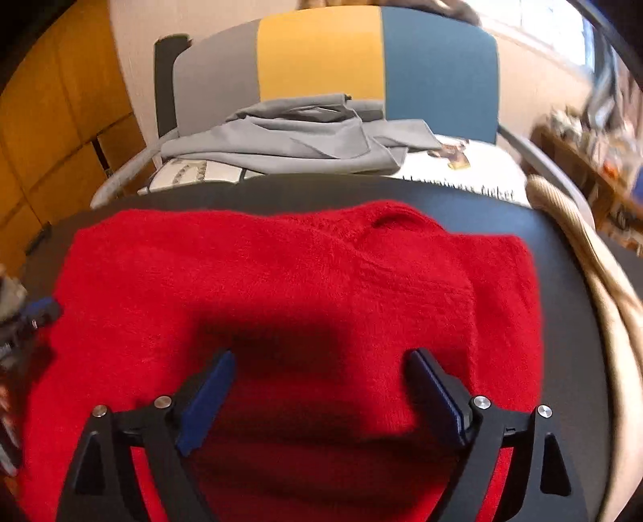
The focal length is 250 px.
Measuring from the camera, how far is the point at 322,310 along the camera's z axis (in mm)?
108

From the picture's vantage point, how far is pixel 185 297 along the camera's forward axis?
113 mm

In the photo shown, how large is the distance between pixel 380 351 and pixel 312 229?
7.2cm

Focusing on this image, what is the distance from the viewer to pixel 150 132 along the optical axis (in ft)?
3.224

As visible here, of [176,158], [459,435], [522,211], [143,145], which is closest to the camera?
[459,435]

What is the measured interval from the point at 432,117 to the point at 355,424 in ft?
2.529

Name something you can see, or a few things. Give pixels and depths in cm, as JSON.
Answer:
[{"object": "fuzzy red knitted sweater", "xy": [281, 273], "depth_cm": 12.0}]

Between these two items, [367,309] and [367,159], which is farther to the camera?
[367,159]

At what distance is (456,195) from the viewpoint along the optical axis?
0.750 feet

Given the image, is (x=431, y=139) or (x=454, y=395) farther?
(x=431, y=139)

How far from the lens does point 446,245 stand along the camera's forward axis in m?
0.139

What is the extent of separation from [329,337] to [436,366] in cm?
4.7

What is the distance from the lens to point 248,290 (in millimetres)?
114

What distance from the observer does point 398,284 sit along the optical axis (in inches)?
4.56

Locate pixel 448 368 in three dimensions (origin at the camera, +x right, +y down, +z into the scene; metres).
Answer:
(0.057, 0.039, 0.095)

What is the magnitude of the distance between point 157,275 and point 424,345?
0.475 feet

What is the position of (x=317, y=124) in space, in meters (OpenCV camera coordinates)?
(-0.006, -0.402, 0.544)

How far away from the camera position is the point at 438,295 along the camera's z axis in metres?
0.112
